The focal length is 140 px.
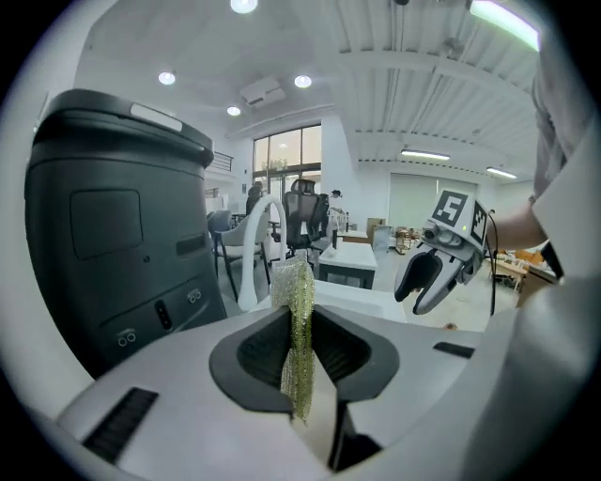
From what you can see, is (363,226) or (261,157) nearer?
(363,226)

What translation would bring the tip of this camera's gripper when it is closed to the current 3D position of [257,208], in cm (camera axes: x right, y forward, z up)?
(-7.3, 10.5, 10.1)

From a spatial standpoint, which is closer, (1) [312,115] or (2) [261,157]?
(1) [312,115]

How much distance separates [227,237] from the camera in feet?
3.600

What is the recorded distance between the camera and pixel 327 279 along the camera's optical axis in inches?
40.57

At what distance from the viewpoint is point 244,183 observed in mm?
6039

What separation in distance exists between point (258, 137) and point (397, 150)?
550.0cm

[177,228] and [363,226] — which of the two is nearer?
[177,228]

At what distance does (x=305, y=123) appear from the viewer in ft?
14.771

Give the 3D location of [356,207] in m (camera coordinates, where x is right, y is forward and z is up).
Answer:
(1.952, 4.653, 1.074)

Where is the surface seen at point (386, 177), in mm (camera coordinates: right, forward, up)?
(2900, 4122, 2049)

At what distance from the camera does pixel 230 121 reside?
4.556 meters

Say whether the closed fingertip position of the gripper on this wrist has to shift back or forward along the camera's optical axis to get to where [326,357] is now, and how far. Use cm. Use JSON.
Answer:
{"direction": "back", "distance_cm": 2.4}

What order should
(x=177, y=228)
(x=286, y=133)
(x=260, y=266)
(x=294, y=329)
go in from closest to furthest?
(x=294, y=329), (x=177, y=228), (x=260, y=266), (x=286, y=133)

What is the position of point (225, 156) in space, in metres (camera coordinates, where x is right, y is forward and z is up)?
(-3.282, 5.416, 3.648)

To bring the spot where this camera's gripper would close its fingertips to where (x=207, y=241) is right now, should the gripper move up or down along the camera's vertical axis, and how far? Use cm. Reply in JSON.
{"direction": "up", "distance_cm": 4.1}

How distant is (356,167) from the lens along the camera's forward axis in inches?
170.09

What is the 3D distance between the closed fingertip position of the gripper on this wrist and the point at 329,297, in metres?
0.486

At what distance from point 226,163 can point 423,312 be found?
732.1 cm

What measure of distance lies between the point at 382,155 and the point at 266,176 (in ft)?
14.876

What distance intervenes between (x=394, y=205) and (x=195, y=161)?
16.990ft

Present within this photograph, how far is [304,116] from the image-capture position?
4.234 metres

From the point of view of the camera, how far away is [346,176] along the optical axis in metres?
4.528

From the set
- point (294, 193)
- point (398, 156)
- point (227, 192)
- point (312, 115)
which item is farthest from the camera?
point (227, 192)

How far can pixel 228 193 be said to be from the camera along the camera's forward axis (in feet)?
20.493

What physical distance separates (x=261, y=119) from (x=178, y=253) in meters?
6.388

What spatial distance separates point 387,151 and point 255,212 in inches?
185.77
